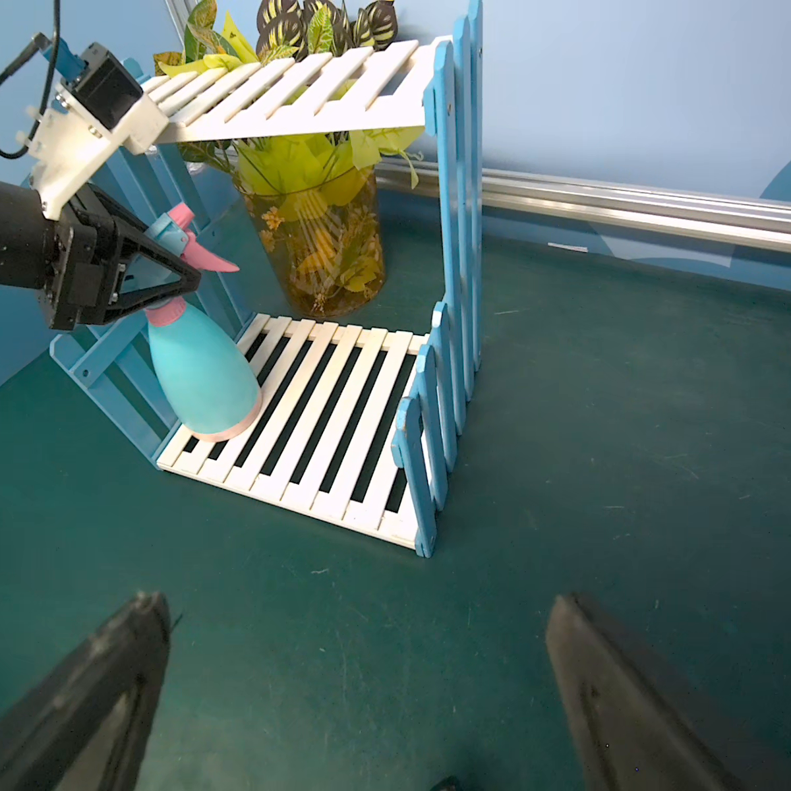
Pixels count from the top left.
Operator: Would you say the shelf rack at pixel (453, 204) is left or right of the gripper? Answer in a sentence.
Robot: Horizontally, the shelf rack at pixel (453, 204) is offset from the gripper to the right.
Operator: To aim at the amber vase at pixel (323, 237), where should the TCP go, across and up or down? Roughly is fine. Answer in a sentence.
Robot: In the plane perpendicular to the gripper's axis, the tool must move to align with the amber vase at pixel (323, 237) by 3 centimeters left and 0 centimeters up.
Operator: distance from fingertips to the light blue bottle at pixel (201, 374)? Roughly is fine. Answer in a sentence.
Robot: Distance from the claw tips to the light blue bottle at pixel (201, 374) is estimated at 35 centimeters.
Operator: Along the gripper's pointing direction, how far is the fingertip plane from the amber vase at pixel (323, 237)? Roughly is fine. Answer in a sentence.
Robot: Only counting the approach direction, the amber vase at pixel (323, 237) is forward of the fingertip plane by 44 centimeters.
